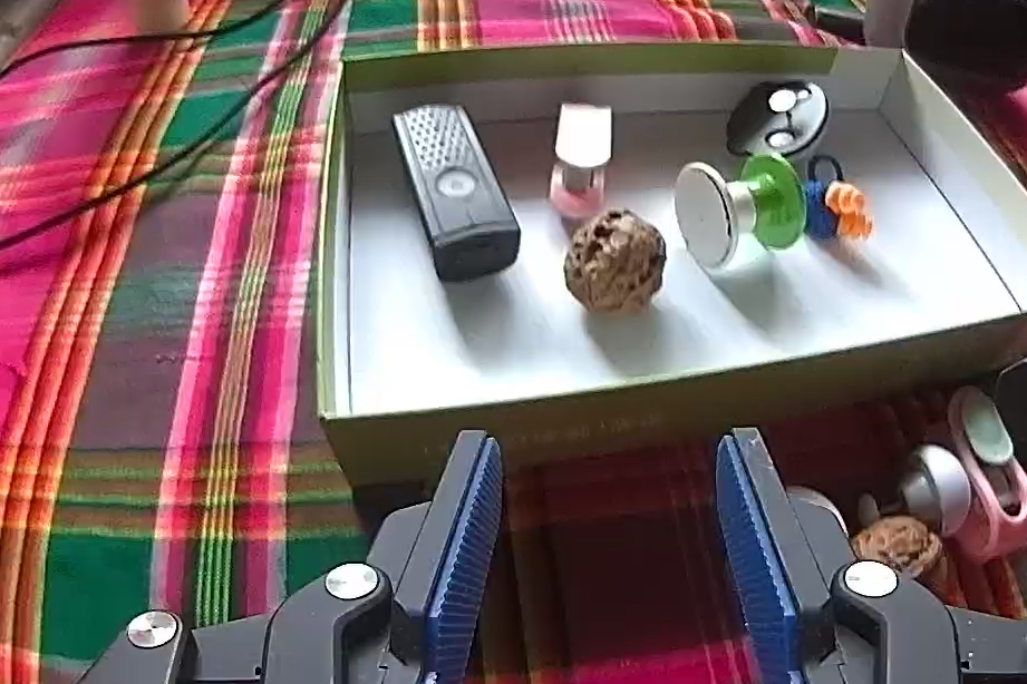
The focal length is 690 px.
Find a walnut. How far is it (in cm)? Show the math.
Location: (617, 253)
Endpoints: (615, 209), (615, 313)
Apparent span = 313 - 209 = 104 px
Physical span ≈ 3.0 cm
Distance from the camera = focal length × physical span / apparent span = 690 × 3.0 / 104 = 19.9 cm
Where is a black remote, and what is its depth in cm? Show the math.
Location: (474, 237)
Endpoints: (417, 201), (496, 177)
Apparent span = √((496 - 417)² + (201 - 177)²) = 83 px
Physical span ≈ 2.5 cm
Distance from the camera = focal length × physical span / apparent span = 690 × 2.5 / 83 = 20.8 cm
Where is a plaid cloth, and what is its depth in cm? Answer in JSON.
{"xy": [65, 439], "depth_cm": 15.2}
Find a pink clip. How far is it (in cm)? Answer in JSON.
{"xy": [1000, 525], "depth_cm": 15.1}
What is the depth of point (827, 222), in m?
0.232
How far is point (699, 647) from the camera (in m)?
0.145
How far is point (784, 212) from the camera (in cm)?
21.6
